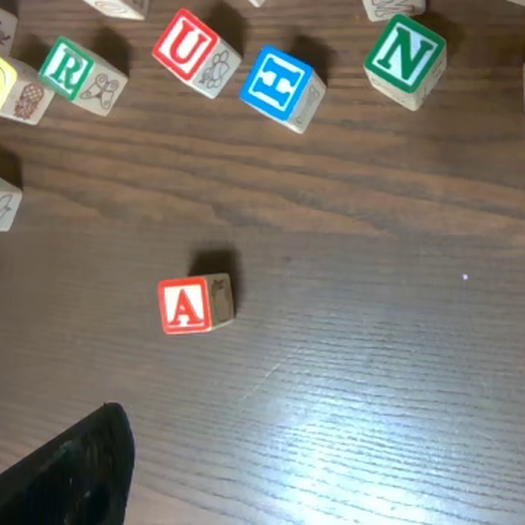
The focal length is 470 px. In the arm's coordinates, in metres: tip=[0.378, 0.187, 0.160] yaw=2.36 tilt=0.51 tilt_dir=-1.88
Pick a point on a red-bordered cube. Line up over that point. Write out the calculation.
Red-bordered cube: pixel (197, 298)
Spot straight below the gripper: (400, 330)
Offset right in the image ~ -0.105 m
Offset up in the image ~ 0.017 m
Image right, in the arm's axes = (cos(yaw), sin(yaw)) = (cos(2.36), sin(2.36)) = (-0.710, 0.704)
Image up, in the arm's axes = (-sin(yaw), cos(yaw)) = (-0.704, -0.710)
Move = offset right * image right + offset up * image up = -0.105 * (-0.710, 0.704) + 0.017 * (-0.704, -0.710) = (0.063, -0.086) m
Goal = tip + move = (0.378, 0.187) + (0.063, -0.086) = (0.441, 0.101) m
Length of the move = sqrt(0.063**2 + (-0.086)**2) = 0.107 m
Lined up before the move (within 0.02 m)? 0.107 >= 0.02, so no
